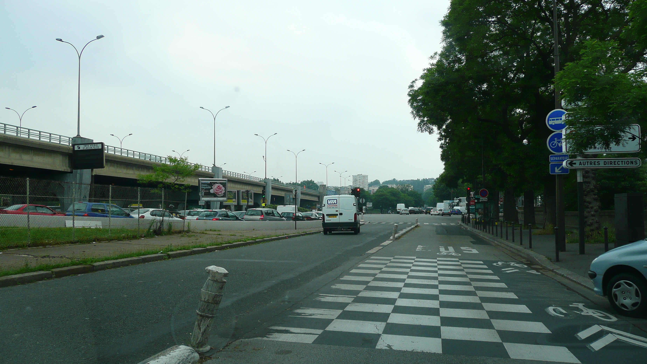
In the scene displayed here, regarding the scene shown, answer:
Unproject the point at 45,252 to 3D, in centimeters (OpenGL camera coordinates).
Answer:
(-765, -194, -1192)

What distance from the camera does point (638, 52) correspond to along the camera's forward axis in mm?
13602

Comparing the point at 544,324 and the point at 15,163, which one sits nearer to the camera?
the point at 544,324

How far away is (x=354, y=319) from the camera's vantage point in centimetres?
584

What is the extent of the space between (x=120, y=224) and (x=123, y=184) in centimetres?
4216

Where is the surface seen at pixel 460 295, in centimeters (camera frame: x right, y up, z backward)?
(238, -198, -757)

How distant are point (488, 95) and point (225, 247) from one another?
16.8 m

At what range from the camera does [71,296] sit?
703 centimetres

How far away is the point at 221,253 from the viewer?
554 inches

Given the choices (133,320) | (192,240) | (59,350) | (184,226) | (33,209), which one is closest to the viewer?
(59,350)

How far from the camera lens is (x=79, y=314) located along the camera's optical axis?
19.3 ft

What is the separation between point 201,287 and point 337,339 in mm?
3924

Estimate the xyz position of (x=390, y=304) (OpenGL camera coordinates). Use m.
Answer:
(1.04, -1.91, -6.76)

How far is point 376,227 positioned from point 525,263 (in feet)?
75.0

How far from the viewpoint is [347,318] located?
591cm

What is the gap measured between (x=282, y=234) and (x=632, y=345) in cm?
1993

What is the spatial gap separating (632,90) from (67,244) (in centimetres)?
1579

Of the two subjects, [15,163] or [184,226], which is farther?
[15,163]

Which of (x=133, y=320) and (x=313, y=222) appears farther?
(x=313, y=222)

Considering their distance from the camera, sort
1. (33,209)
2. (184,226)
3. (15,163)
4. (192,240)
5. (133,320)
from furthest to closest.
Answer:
1. (15,163)
2. (184,226)
3. (192,240)
4. (33,209)
5. (133,320)

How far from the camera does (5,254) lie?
11.3 m

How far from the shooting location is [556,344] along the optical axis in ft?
15.7

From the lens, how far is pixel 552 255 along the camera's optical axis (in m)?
13.3
